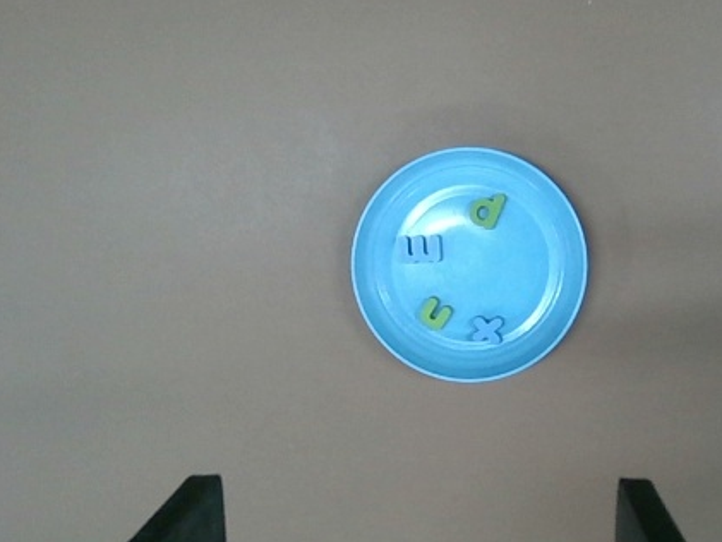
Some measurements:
Along the camera's viewing axis, the blue plate is 58.2 centimeters out.
The real-world width of the blue plate is close to 20.0 centimeters.
